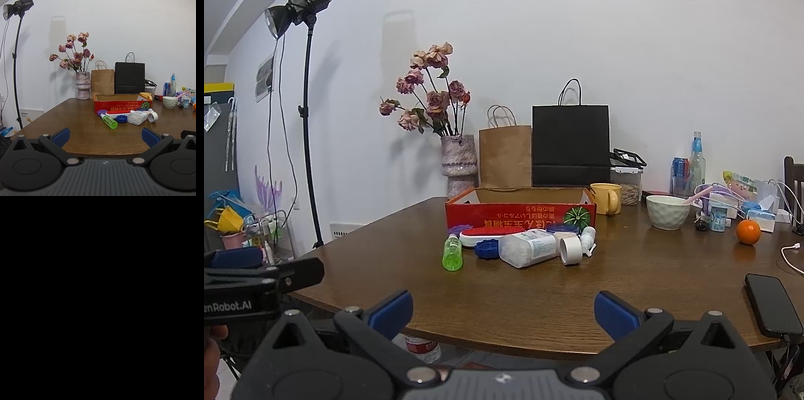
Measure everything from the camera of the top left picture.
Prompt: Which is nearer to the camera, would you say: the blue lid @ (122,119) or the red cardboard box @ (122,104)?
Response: The blue lid

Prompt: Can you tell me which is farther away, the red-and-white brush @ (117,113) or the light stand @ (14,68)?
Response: The light stand

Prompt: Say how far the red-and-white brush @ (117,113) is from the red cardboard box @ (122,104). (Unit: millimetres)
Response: 98 mm

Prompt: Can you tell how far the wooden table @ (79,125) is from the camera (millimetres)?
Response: 467 mm

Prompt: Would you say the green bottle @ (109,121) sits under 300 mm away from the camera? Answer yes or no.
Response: No

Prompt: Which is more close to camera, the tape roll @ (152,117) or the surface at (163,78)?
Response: The tape roll @ (152,117)

